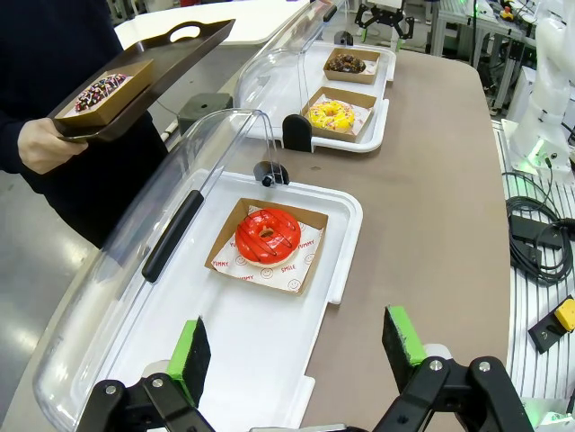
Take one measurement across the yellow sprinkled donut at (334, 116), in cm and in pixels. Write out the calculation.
Physical size ≈ 9.3 cm
Opposite edges: (309, 110), (354, 120)
Apparent size = √((354 - 309)² + (120 - 110)²) = 46 px
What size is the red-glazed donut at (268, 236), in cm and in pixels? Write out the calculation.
Physical size ≈ 9.0 cm
Opposite edges: (235, 237), (299, 237)
Apparent size = 299 - 235 = 64 px
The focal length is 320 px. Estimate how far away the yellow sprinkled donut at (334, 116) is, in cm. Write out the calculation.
Depth = focal length · physical size / apparent size = 320 · 9.3 / 46 = 64.7 cm
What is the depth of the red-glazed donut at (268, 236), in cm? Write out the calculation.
Depth = focal length · physical size / apparent size = 320 · 9.0 / 64 = 45.0 cm
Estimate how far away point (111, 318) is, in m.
0.243
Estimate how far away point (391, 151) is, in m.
0.588
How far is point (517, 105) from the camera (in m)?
1.640
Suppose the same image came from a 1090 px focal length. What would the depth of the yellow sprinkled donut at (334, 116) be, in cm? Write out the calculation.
Depth = focal length · physical size / apparent size = 1090 · 9.3 / 46 = 220.4 cm
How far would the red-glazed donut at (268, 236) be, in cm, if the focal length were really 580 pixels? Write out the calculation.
Depth = focal length · physical size / apparent size = 580 · 9.0 / 64 = 81.6 cm
